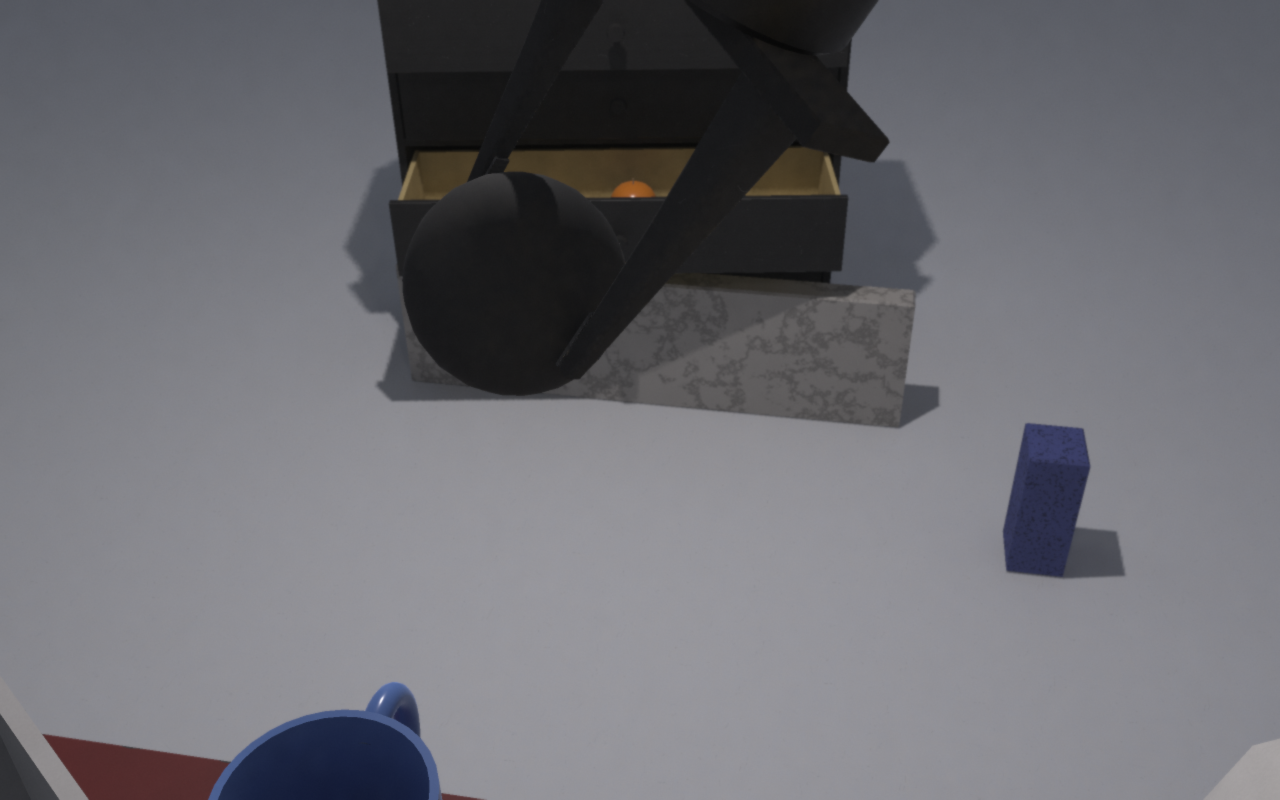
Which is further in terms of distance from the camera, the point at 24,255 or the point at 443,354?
the point at 24,255

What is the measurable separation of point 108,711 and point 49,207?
165.5 centimetres

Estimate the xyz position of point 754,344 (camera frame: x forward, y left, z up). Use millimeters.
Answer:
(2104, -195, 95)

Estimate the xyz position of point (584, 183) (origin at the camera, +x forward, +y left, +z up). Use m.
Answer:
(2.157, 0.097, 0.378)

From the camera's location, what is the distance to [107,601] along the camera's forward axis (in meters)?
1.828

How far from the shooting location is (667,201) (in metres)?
0.266

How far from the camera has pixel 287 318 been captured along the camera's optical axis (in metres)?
2.476

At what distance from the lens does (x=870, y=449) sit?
210.4 centimetres

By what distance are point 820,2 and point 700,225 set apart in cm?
5.1

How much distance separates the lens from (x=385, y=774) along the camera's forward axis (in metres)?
0.429

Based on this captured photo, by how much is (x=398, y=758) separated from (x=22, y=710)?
0.137 meters

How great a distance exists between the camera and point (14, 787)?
0.351 m

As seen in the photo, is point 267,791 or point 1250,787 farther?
point 267,791

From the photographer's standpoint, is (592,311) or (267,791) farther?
(267,791)

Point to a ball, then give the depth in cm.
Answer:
[507, 279], 28.7 cm

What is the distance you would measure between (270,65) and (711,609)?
2.548 meters

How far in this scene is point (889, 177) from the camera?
2972mm

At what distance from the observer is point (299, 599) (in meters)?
1.826
